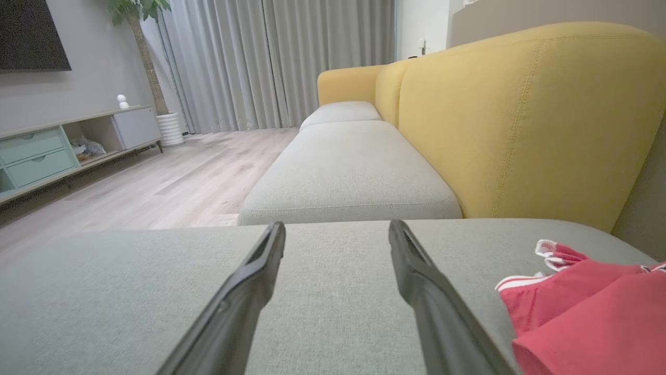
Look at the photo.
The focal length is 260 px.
nearer to lens (the surface at x=503, y=289 / the surface at x=263, y=114): The surface at x=503, y=289
lens-to-surface at x=338, y=51 distance: 10.6 ft
closer to camera (the surface at x=318, y=234 vs the surface at x=380, y=184): The surface at x=318, y=234
the surface at x=211, y=75 to the surface at x=318, y=234 dist: 12.6 ft
